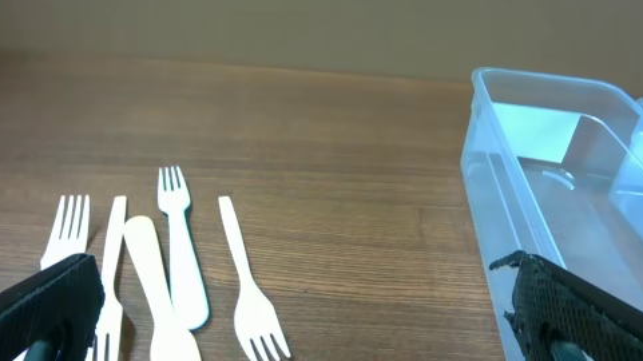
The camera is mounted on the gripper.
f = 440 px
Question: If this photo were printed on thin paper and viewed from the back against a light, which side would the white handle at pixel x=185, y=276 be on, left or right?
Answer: right

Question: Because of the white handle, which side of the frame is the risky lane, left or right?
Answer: left

